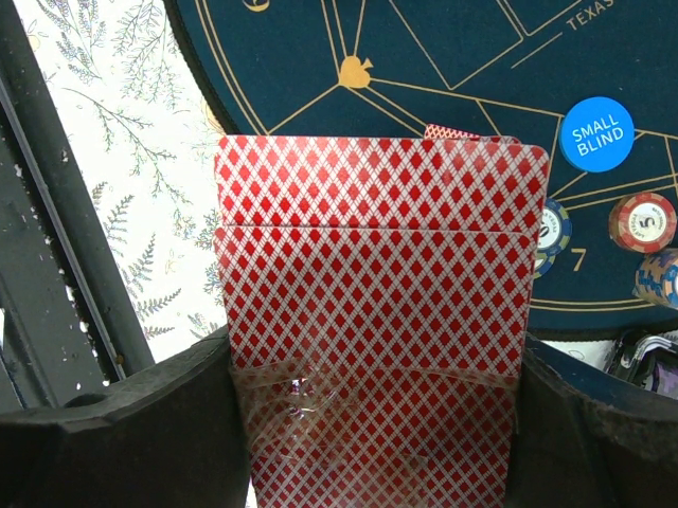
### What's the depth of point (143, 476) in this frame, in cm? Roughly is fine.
About 7cm.

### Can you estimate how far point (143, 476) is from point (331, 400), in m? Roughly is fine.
About 0.04m.

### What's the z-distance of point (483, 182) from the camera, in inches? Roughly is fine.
About 3in.

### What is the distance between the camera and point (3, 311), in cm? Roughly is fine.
About 34cm.

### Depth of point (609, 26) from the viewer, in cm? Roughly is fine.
About 29cm.

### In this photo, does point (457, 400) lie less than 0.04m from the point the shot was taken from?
No.

